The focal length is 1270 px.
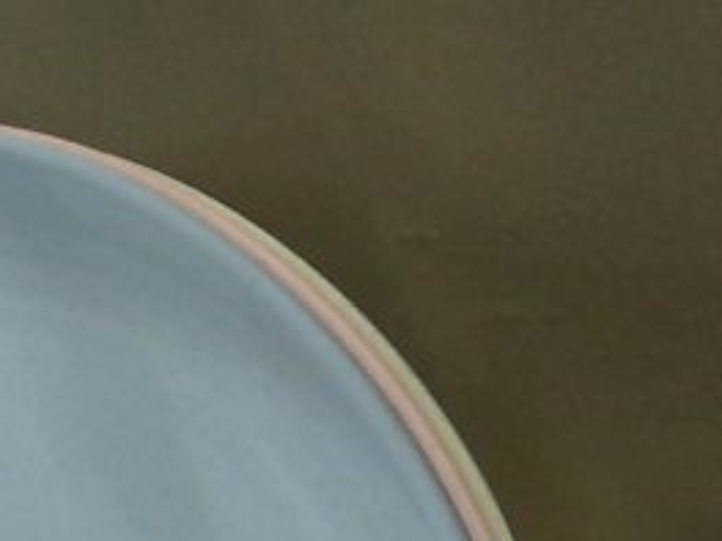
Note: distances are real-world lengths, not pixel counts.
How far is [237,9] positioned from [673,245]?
9.0 centimetres

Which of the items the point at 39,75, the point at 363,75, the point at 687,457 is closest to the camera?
the point at 687,457

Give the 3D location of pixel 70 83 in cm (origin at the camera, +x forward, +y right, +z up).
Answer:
(25.2, -5.7, 3.6)

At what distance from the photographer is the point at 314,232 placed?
0.232 meters

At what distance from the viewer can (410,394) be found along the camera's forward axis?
7.68 inches

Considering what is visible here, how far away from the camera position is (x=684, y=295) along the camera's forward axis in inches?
8.23

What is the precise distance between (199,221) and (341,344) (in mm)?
30

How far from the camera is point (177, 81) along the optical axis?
243mm

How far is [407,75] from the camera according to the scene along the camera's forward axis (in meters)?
0.226

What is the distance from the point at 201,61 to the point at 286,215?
0.034 meters

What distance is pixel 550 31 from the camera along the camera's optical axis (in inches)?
8.57

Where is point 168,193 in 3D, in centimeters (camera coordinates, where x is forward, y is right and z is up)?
(20.5, -3.1, 1.2)

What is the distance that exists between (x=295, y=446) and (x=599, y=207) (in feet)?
0.212

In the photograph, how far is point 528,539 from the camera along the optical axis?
218 millimetres

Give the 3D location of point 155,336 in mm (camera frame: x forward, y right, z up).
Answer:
(223, -36, -12)

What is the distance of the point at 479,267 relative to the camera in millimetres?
221

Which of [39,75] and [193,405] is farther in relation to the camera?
[39,75]

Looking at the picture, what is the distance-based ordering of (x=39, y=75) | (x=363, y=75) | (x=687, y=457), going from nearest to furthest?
(x=687, y=457) → (x=363, y=75) → (x=39, y=75)

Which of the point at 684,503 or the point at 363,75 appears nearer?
the point at 684,503

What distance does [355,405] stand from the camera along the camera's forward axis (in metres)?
0.200

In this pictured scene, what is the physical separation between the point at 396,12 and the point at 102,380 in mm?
84

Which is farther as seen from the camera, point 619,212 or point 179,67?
point 179,67
